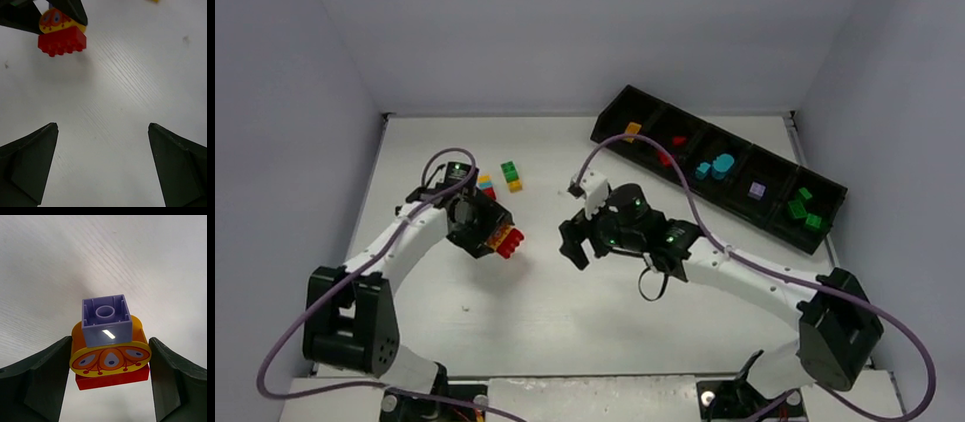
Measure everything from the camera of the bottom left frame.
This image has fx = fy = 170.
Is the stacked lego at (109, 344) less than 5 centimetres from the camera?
no
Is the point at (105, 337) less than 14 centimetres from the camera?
yes
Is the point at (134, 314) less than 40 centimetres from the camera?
yes
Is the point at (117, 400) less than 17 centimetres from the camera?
no
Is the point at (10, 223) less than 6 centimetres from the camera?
no
